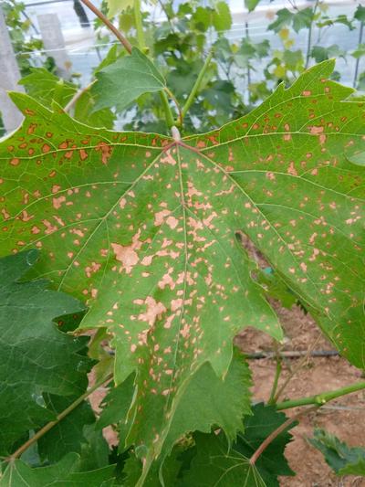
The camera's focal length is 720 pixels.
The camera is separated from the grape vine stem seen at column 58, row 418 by fifty-two centimetres.
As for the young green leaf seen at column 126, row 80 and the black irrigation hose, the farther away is the black irrigation hose.
